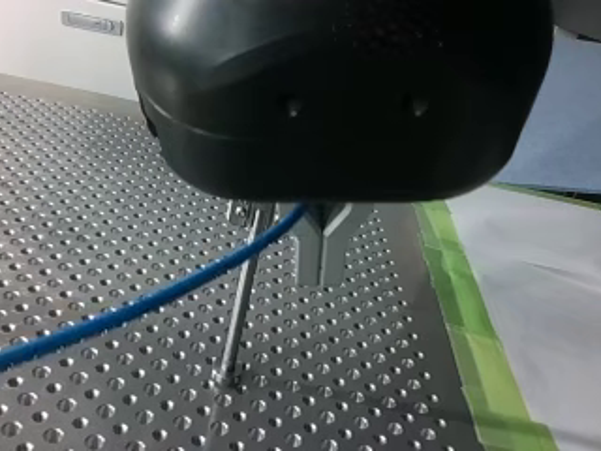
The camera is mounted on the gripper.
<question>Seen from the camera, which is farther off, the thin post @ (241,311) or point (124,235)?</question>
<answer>point (124,235)</answer>
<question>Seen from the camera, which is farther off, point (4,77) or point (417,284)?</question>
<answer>point (4,77)</answer>
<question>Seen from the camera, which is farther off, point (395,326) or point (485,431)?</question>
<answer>point (395,326)</answer>
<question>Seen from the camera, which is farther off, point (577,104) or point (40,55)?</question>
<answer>point (40,55)</answer>
